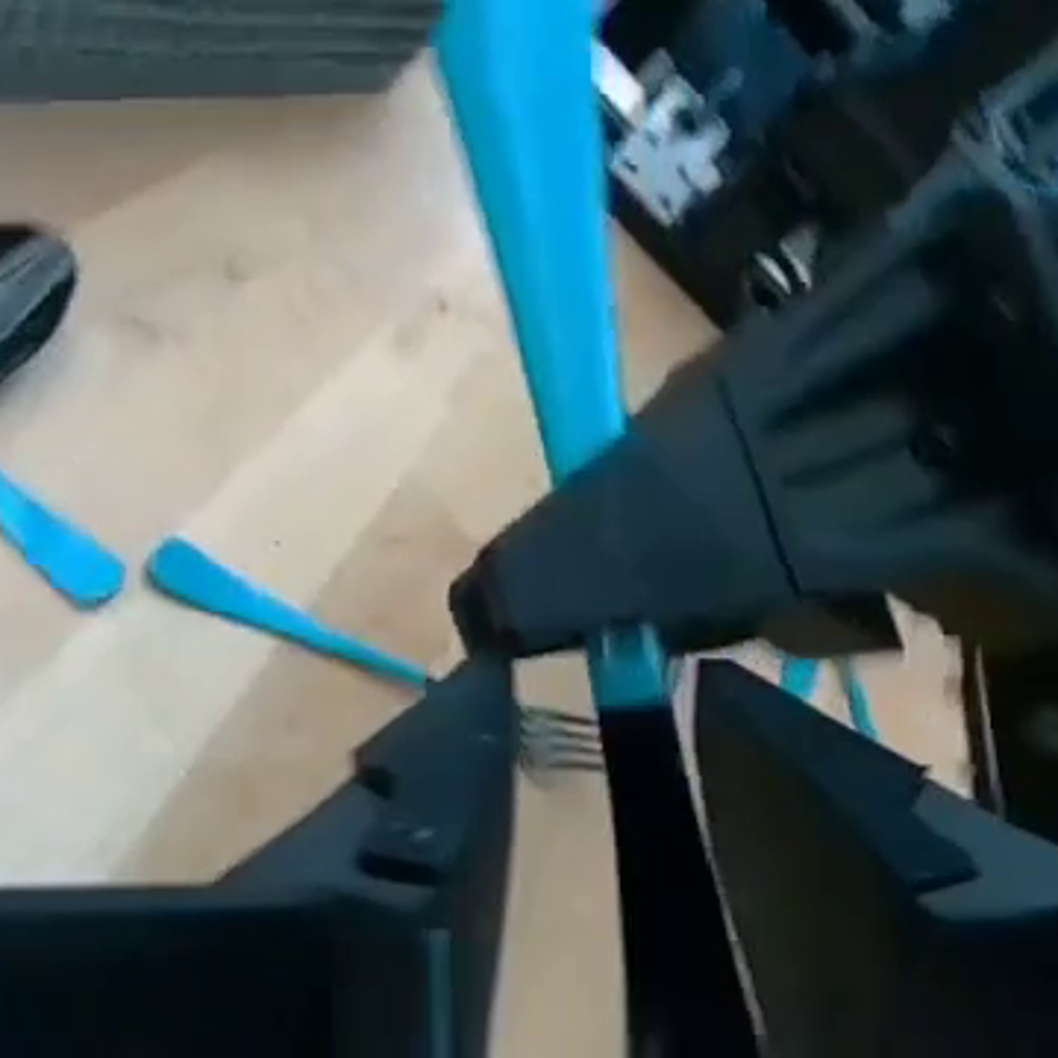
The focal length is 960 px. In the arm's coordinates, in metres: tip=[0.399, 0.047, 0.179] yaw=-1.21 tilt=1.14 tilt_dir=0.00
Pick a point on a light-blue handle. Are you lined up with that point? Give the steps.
Light-blue handle: pixel (527, 204)
Spot straight below the gripper: (99, 994)
Offset right in the picture: about -0.034 m (as if seen from straight overhead; perspective puts the point's pixel right of the landing spot)
Offset up in the picture: about 0.035 m
Picture right, in the arm's axes = (cos(yaw), sin(yaw)) = (cos(-1.21), sin(-1.21)) = (0.353, -0.936)
Picture up, in the arm's axes = (-sin(yaw), cos(yaw)) = (0.936, 0.353)
Move = offset right * picture right + offset up * picture up = -0.034 * (0.353, -0.936) + 0.035 * (0.936, 0.353) = (0.021, 0.044) m
Goal = tip + move = (0.399, 0.047) + (0.021, 0.044) = (0.420, 0.091) m
Length of the move = sqrt(0.021^2 + 0.044^2) = 0.049 m
Lined up (within 0.02 m)? 0.049 >= 0.02, so no
